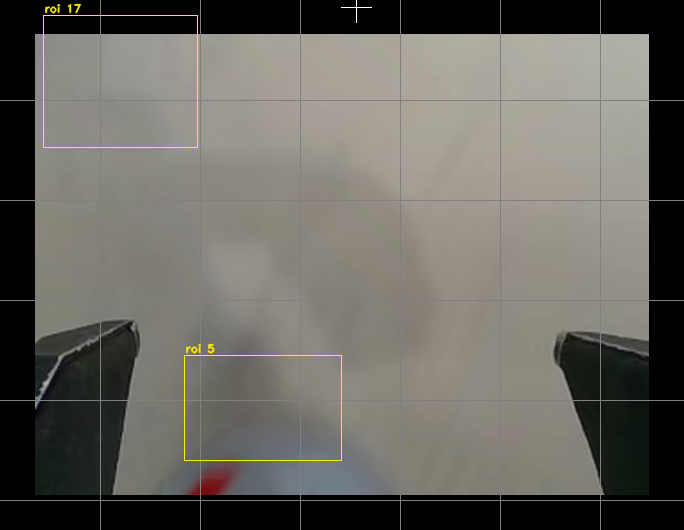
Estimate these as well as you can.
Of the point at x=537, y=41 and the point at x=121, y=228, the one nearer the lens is the point at x=121, y=228.
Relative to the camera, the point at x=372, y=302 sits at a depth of 14.7 centimeters.
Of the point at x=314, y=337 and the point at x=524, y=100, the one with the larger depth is the point at x=524, y=100.
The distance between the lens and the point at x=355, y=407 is 14.0 centimeters.
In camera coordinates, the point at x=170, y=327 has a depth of 13.9 centimeters.
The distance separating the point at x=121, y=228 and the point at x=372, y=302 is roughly 5.5 centimeters.
